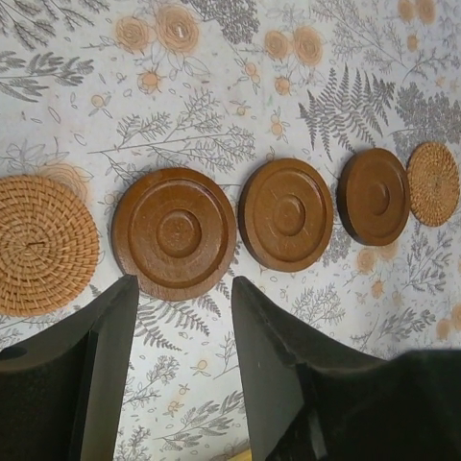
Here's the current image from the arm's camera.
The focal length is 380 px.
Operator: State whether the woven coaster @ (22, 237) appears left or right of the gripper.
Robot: left
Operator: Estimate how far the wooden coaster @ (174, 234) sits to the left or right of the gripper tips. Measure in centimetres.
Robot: left by 1 centimetre
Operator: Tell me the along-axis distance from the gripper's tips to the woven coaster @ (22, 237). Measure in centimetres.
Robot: 8 centimetres
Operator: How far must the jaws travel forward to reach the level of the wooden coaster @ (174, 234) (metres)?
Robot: 0.12 metres
